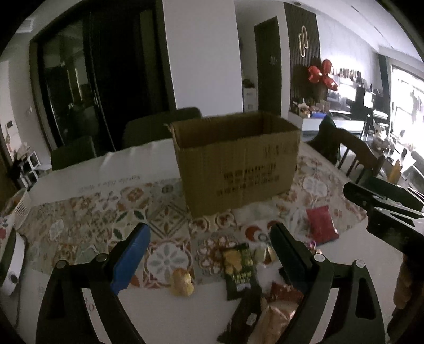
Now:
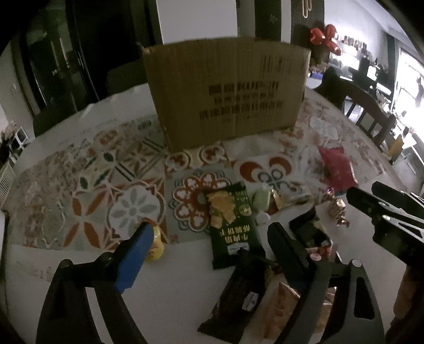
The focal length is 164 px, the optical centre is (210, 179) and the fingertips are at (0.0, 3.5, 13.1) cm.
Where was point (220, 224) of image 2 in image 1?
[232, 271]
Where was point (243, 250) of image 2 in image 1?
[246, 288]
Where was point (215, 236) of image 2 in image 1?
[228, 279]
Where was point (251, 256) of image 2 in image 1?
[252, 291]
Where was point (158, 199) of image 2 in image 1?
[186, 254]
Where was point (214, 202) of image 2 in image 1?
[227, 257]
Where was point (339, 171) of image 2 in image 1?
[321, 227]
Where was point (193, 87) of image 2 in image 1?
[213, 176]
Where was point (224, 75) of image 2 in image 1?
[235, 165]
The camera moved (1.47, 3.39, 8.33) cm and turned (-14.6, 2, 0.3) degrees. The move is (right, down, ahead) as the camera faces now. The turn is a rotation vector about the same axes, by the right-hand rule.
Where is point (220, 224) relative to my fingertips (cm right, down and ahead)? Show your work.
Match in image 1: (232, 271)
Lens distortion: too large to triangulate
Estimated depth ≈ 15.4 cm
Right of the camera = (x − centre x) × depth / focal length = (220 − 210) × 15.4 / 164 = 0.9 cm
Down from the camera = (y − centre y) × depth / focal length = (224 − 179) × 15.4 / 164 = 4.2 cm
From the fingertips = (right, down, depth) − fingertips = (0.9, 4.2, 15.4) − (0.0, 3.5, 13.1) = (0.9, 0.7, 2.3) cm
Would the fingertips close on that exact spot? no
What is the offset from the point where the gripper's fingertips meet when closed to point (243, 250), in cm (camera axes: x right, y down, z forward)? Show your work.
Match in image 1: (246, 288)
Lens distortion: too large to triangulate
Estimated depth ≈ 13.3 cm
Right of the camera ≈ 2.9 cm
Down from the camera ≈ 6.3 cm
From the fingertips = (right, down, depth) − fingertips = (2.9, 6.3, 13.3) − (0.0, 3.5, 13.1) = (2.9, 2.8, 0.2) cm
Would the fingertips close on that exact spot? no
